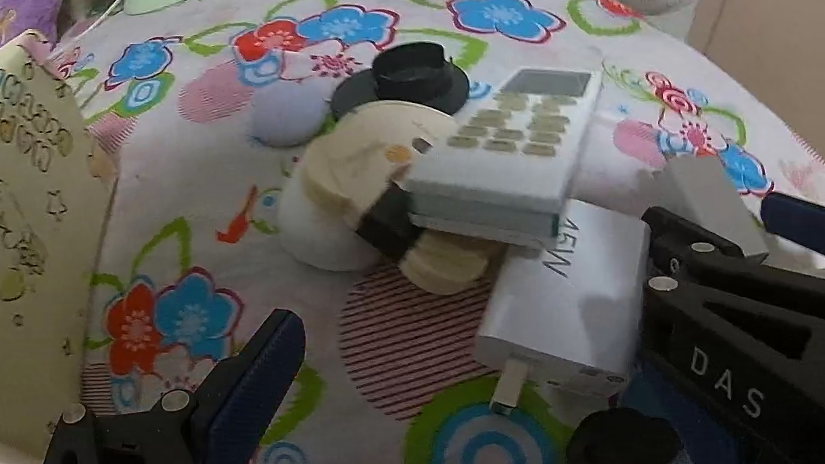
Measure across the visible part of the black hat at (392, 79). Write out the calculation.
Physical size ≈ 6.8 cm
Endpoints: (340, 82), (467, 76)
Size in the image = √((467 − 340)² + (82 − 76)²) = 127 px
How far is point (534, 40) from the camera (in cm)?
25.4
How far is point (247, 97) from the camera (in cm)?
20.5
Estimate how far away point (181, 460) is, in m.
0.047
